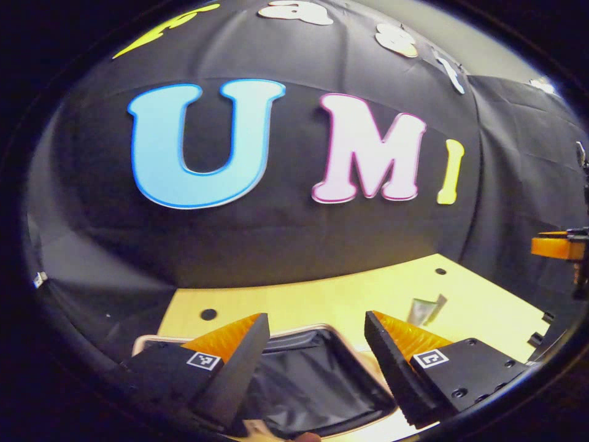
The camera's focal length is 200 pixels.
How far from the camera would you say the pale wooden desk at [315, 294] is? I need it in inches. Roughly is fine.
Approximately 22 in.
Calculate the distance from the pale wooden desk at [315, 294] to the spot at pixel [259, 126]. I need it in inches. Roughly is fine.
Approximately 21 in.
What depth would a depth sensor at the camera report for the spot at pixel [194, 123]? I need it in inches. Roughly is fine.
Approximately 14 in.
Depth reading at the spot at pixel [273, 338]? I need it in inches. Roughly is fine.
Approximately 13 in.
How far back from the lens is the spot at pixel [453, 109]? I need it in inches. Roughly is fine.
Approximately 17 in.
